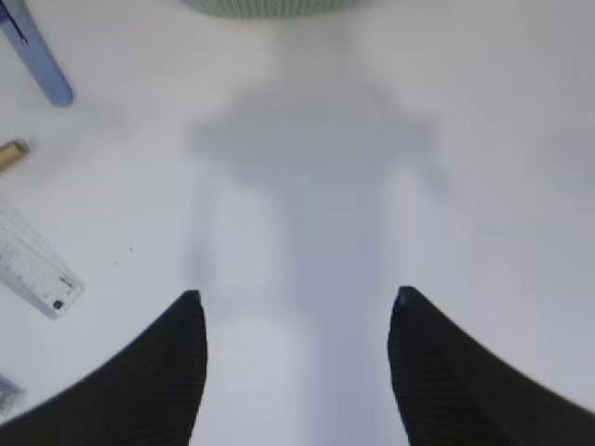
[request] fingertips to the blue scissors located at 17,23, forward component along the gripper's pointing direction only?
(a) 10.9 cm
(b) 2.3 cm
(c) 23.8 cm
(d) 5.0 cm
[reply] c
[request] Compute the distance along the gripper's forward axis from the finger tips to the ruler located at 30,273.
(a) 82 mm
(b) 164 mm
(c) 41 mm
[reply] b
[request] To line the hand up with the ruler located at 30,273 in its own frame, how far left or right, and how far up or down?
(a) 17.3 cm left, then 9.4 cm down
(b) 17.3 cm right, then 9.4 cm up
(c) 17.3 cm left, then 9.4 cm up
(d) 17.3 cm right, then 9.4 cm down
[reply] a
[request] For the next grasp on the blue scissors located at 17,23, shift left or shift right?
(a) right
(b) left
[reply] b
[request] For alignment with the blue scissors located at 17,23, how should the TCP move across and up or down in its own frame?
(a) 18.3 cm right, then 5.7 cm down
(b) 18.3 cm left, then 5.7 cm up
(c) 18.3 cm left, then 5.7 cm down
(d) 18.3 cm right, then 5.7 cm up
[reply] b
